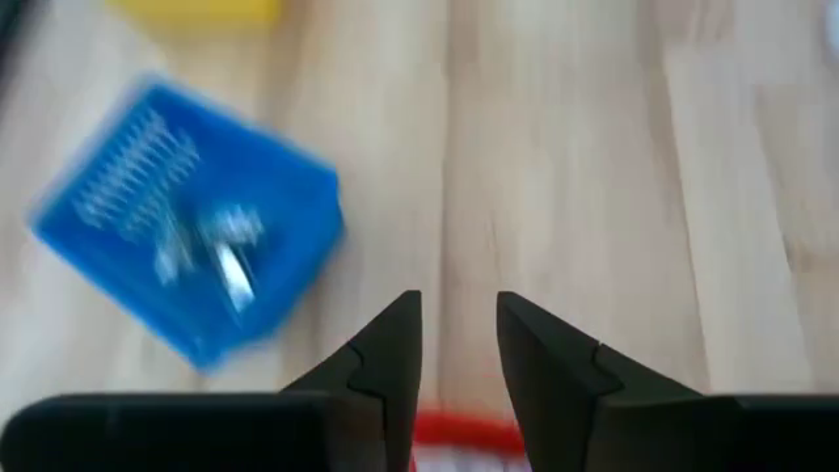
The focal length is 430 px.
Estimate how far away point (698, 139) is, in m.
0.245
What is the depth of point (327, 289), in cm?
25.1
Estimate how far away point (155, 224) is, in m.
0.276
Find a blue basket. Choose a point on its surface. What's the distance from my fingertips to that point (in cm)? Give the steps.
Where the fingertips would meet: at (462, 314), depth ≈ 11.0 cm
Blue basket: at (176, 151), depth ≈ 28.2 cm
Forward = object depth - fingertip depth = 28.2 - 11.0 = 17.2 cm
Right of the fingertips ≈ -17.5 cm
Down from the fingertips ≈ -7.8 cm
Distance = √(forward² + right² + down²) = √(17.2² + (-17.5)² + (-7.8)²) = 25.7 cm
